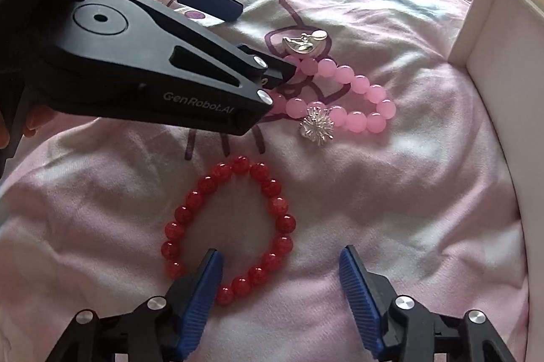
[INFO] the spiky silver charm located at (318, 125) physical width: 17mm
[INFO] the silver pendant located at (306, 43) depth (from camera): 152mm
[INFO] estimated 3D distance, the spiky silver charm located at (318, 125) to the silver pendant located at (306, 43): 63mm
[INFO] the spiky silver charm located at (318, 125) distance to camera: 137mm
